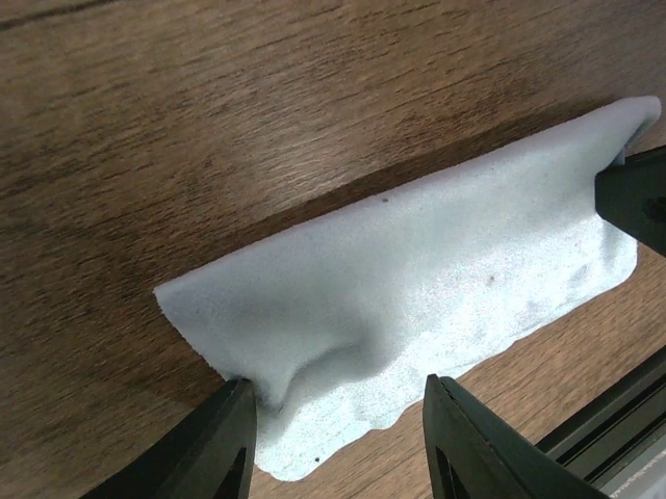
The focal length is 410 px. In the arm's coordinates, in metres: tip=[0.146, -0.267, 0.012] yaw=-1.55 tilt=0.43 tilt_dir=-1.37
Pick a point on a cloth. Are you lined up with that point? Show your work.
Cloth: at (417, 281)
Spot straight below the gripper: (325, 380)
Offset right in the picture ~ 0.026 m
Offset up in the picture ~ 0.022 m
Picture right, in the arm's axes = (cos(yaw), sin(yaw)) = (cos(-1.55), sin(-1.55)) = (0.021, -1.000)
Picture up, in the arm's axes = (-sin(yaw), cos(yaw)) = (1.000, 0.021)
Move = offset right * picture right + offset up * picture up = 0.026 * (0.021, -1.000) + 0.022 * (1.000, 0.021) = (0.023, -0.026) m
Target = tip + move = (0.146, -0.267) + (0.023, -0.026) = (0.169, -0.293) m
Distance to move = sqrt(0.023**2 + (-0.026)**2) = 0.035 m
Lined up (within 0.02 m)? 0.035 >= 0.02, so no
